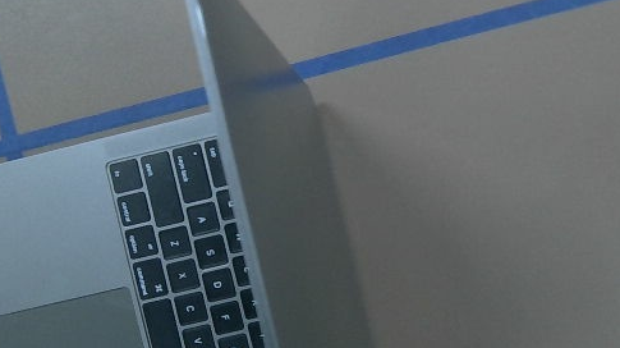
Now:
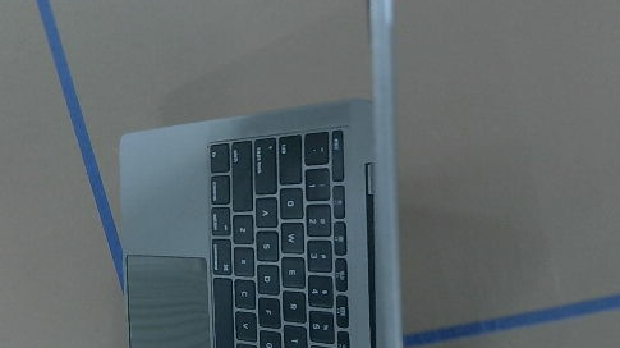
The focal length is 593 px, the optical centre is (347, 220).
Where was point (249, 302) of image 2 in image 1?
moved
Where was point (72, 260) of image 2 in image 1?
out of view
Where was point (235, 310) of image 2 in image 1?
moved
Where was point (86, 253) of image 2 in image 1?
out of view
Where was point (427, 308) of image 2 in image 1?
out of view
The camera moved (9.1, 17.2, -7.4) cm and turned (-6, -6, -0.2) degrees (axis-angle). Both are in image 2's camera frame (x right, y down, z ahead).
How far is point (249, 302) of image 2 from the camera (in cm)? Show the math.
Match in image 1: it moved, so can't triangulate
Depth by eye ≈ 30.4 cm
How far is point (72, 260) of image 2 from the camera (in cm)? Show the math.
Match in image 1: out of view, so can't triangulate
Depth by eye ≈ 47.4 cm
